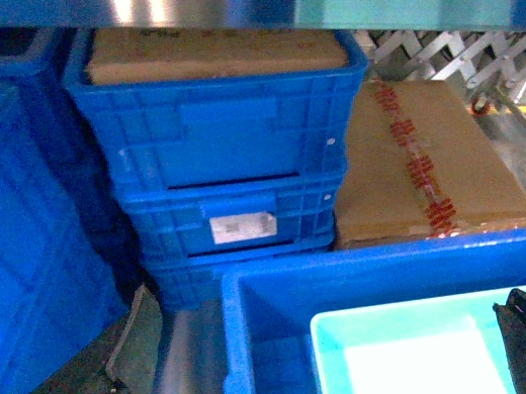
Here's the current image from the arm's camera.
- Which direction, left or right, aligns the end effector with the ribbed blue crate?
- left
